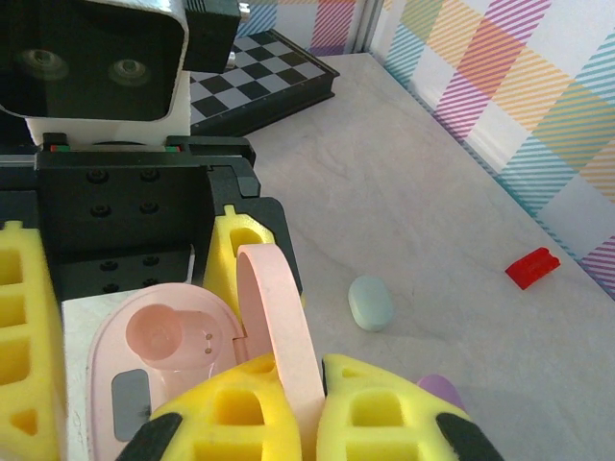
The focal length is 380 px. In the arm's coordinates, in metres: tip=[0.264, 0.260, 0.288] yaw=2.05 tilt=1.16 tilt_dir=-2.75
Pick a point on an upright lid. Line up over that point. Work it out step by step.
Upright lid: at (279, 317)
Where the gripper would land: (309, 374)
Gap right in the image: about -0.011 m
Gap up in the image: about 0.002 m
Image right, in the arm's axes = (cos(yaw), sin(yaw)) = (cos(2.05), sin(2.05)) = (-0.461, 0.887)
Image up, in the arm's axes = (-sin(yaw), cos(yaw)) = (-0.887, -0.461)
Move = gap right * image right + gap up * image up = -0.011 * (-0.461, 0.887) + 0.002 * (-0.887, -0.461) = (0.003, -0.011) m
Goal = tip + move = (0.264, 0.260) + (0.003, -0.011) = (0.267, 0.249) m
Length of the move = sqrt(0.003^2 + (-0.011)^2) = 0.011 m
Lined up before moving (within 0.02 m)? 0.011 < 0.02, so yes
